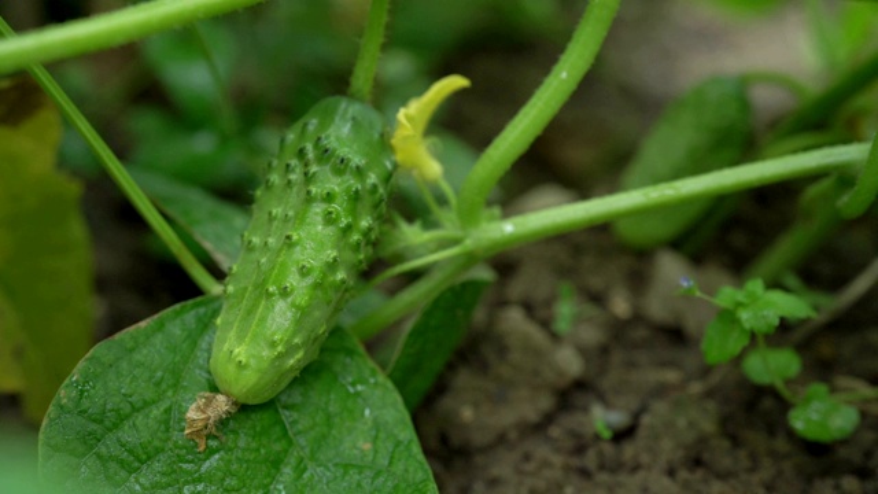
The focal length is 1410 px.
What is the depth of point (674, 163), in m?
0.522
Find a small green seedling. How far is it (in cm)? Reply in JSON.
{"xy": [774, 361], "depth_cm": 45.9}
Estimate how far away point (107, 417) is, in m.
0.408
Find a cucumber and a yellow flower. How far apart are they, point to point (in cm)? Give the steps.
Cucumber: at (301, 247), depth ≈ 40.7 cm
Yellow flower: at (417, 125), depth ≈ 45.1 cm
Offset across the image ≈ 5.1 cm
Depth offset = 45.1 - 40.7 = 4.4 cm
Total distance = sqrt(offset across the image^2 + depth offset^2) = sqrt(5.1^2 + 4.4^2) = 6.7 cm
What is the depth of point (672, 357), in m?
0.511
